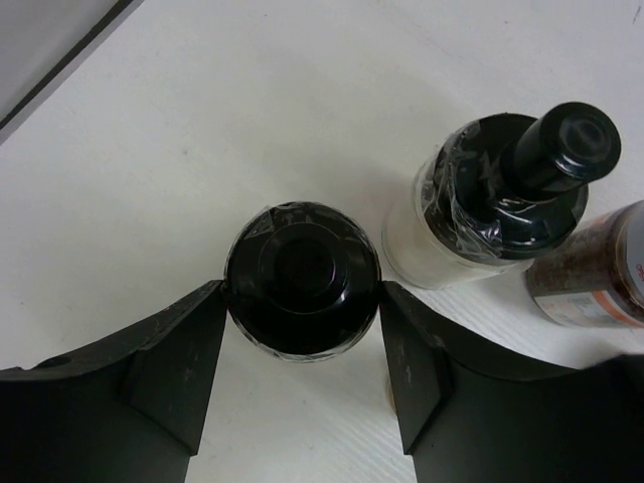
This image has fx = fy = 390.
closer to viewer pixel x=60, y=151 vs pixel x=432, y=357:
Pixel x=432, y=357
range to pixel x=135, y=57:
28 cm
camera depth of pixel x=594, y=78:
28 cm
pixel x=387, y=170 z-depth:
26 cm
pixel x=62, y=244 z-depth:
25 cm
